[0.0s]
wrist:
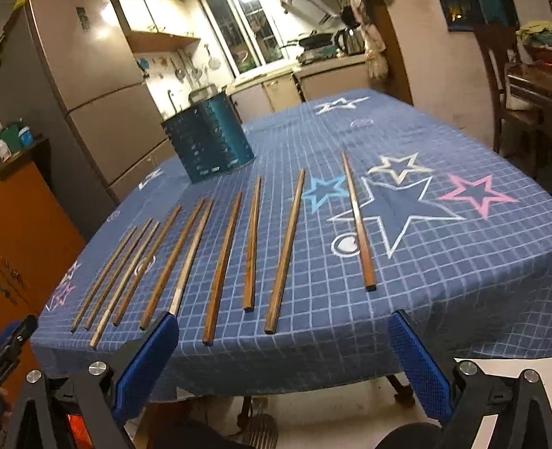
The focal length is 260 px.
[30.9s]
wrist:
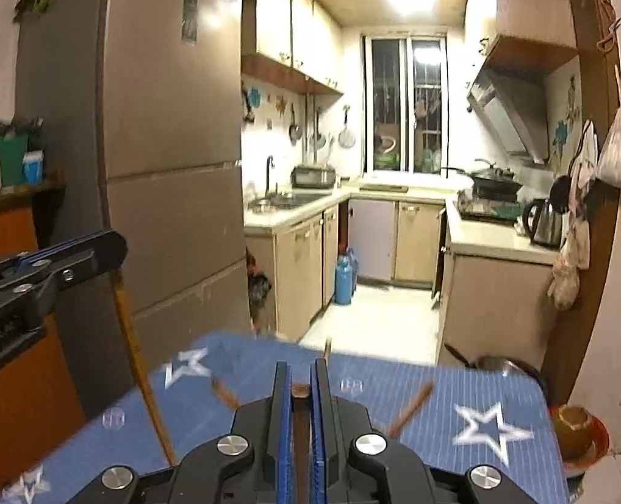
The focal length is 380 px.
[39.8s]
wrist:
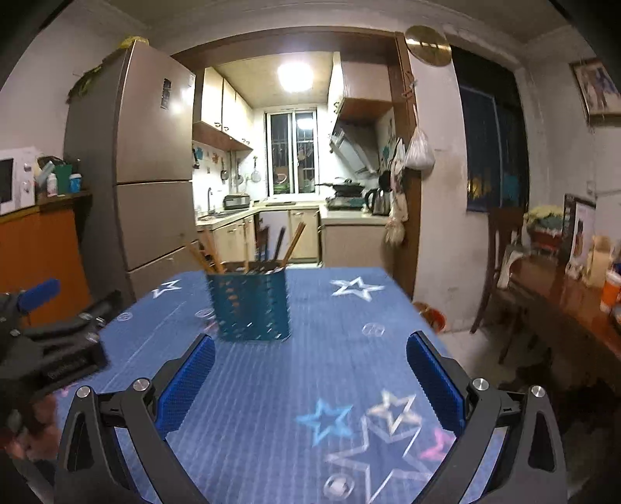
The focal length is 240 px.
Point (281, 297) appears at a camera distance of 41.7 cm.
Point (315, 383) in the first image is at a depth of 18.2 cm.
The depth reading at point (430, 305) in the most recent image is 148.3 cm.
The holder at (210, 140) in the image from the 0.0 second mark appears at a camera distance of 43.3 cm.
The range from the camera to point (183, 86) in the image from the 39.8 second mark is 90.3 cm.
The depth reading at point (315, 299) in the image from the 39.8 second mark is 59.9 cm.
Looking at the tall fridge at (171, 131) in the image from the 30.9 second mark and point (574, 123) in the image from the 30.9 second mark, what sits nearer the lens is the tall fridge at (171, 131) in the image from the 30.9 second mark.
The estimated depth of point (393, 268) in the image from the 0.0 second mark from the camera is 16.6 cm.
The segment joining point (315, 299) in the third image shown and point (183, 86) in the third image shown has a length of 131.6 cm.
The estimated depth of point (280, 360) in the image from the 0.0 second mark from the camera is 16.7 cm.
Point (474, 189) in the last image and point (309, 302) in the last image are 143.6 cm apart.
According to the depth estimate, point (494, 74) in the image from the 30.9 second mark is 172.3 cm from the camera.
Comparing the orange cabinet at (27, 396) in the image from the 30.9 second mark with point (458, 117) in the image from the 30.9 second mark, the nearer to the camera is the orange cabinet at (27, 396) in the image from the 30.9 second mark.
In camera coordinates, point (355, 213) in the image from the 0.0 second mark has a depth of 22.5 cm.
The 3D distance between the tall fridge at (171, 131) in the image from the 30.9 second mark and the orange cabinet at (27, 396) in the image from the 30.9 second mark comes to 85.8 cm.
